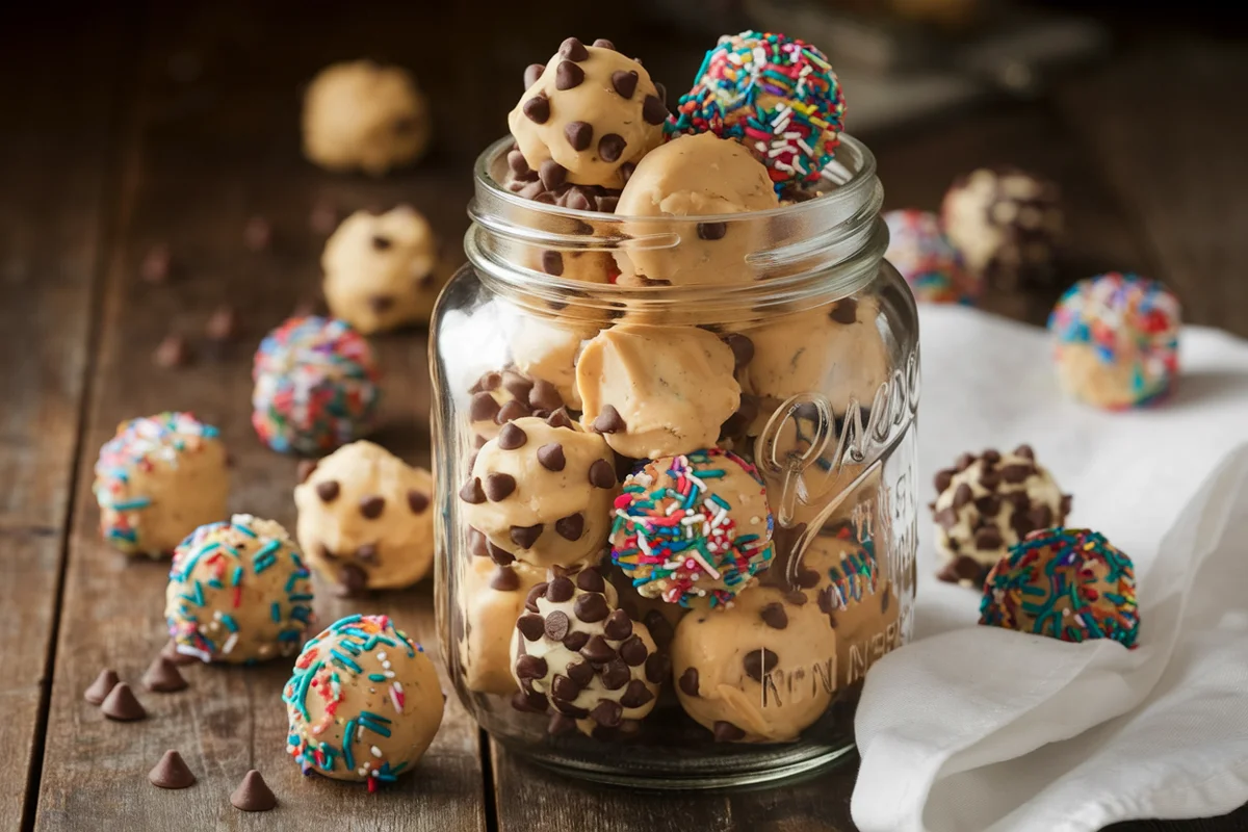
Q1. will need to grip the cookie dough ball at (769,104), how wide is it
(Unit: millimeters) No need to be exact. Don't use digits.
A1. thirty-one millimetres

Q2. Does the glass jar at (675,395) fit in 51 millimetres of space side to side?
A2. no

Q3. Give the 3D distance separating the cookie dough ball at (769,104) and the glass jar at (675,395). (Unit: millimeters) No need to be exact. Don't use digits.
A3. sixty-two millimetres

